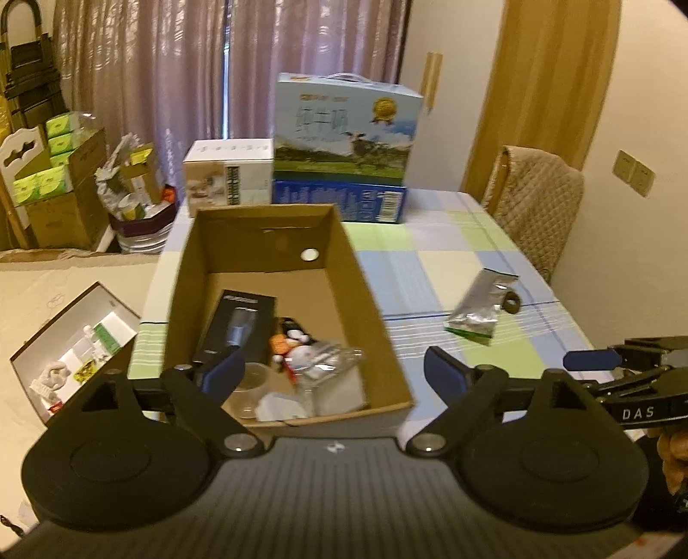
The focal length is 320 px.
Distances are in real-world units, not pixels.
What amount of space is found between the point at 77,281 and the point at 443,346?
105.5 cm

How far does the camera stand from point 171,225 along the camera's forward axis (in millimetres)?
1100

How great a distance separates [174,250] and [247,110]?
113.0 cm

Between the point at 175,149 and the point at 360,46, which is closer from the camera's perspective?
the point at 360,46

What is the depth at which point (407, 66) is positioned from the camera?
1.22 metres

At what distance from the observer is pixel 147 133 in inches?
53.89

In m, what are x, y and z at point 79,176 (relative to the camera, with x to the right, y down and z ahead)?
(-0.895, -0.338, 0.820)

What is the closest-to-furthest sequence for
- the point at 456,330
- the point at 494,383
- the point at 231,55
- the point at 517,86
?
the point at 494,383, the point at 456,330, the point at 517,86, the point at 231,55

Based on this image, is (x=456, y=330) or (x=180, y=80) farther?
(x=180, y=80)

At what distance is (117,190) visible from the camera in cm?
96.2

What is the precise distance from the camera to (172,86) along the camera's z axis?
4.062 feet

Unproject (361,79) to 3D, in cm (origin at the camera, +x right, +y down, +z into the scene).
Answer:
(5.2, -38.3, 55.4)

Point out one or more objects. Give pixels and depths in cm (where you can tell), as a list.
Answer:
- worktop [430, 266]: 60.6 cm
- plain cream wall [451, 87]: 88.8 cm
- chair [532, 202]: 86.4 cm
- dark folded stepladder [29, 78]

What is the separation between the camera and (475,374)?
0.10 m

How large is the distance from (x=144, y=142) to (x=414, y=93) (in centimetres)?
149.7

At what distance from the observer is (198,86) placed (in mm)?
1289

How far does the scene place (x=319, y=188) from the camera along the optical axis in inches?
24.81

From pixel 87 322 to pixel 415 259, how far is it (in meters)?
0.82
